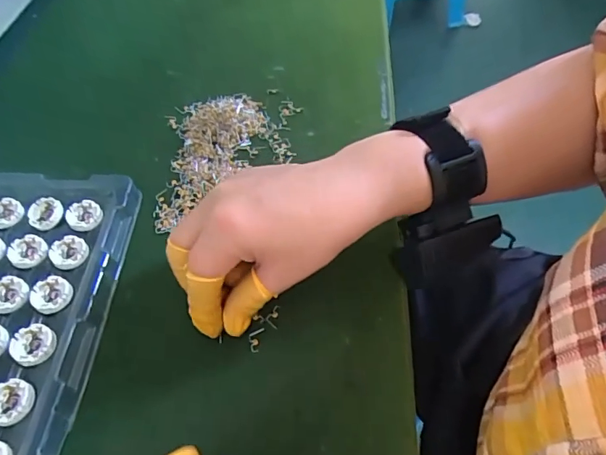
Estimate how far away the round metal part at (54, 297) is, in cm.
28.5
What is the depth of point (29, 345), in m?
0.264
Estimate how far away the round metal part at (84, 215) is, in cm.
32.4
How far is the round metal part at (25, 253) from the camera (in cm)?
30.5
